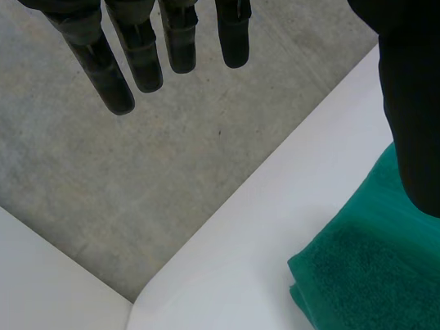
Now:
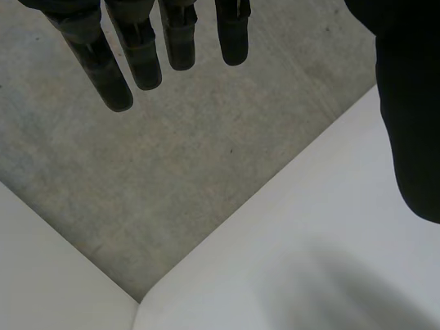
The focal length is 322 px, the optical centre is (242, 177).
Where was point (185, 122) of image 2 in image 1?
[167, 104]
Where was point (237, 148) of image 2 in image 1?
[226, 129]
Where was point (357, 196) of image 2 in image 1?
[362, 165]
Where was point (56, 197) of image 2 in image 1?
[32, 196]
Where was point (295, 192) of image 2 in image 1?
[291, 169]
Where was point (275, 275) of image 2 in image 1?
[274, 261]
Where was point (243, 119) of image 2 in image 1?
[230, 98]
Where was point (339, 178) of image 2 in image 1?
[339, 149]
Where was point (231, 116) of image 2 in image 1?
[216, 95]
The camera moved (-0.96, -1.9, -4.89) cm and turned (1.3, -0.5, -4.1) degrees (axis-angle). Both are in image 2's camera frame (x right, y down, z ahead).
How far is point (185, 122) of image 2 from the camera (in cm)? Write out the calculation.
Same point in image 1: (167, 104)
Lens distortion: small
Without the rotation = (167, 104) rotated by (-1.3, 0.5, 4.1) degrees = (175, 107)
Disparity in y = 107 - 122 = -15 px
Pixels from centre = 107 - 177 = -70 px
Depth = (focal length × move down - pixels from centre × move ahead) / disparity = (322 × (-1.9) - (-70) × (-4.89)) / (-15) = (-611.8 - 342.3) / (-15) = -954.1 / (-15) = 63.6 cm
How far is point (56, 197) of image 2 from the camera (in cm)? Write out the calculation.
Same point in image 1: (32, 196)
Lens distortion: small
Without the rotation = (32, 196) rotated by (-1.3, 0.5, 4.1) degrees = (35, 188)
Disparity in x = 35 - 56 = -21 px
Pixels from centre = 35 - 242 = -207 px
Depth = (focal length × move right - pixels from centre × move ahead) / disparity = (322 × (-0.96) - (-207) × (-4.89)) / (-21) = (-309.12 - 1012.23) / (-21) = -1321.35 / (-21) = 62.9 cm
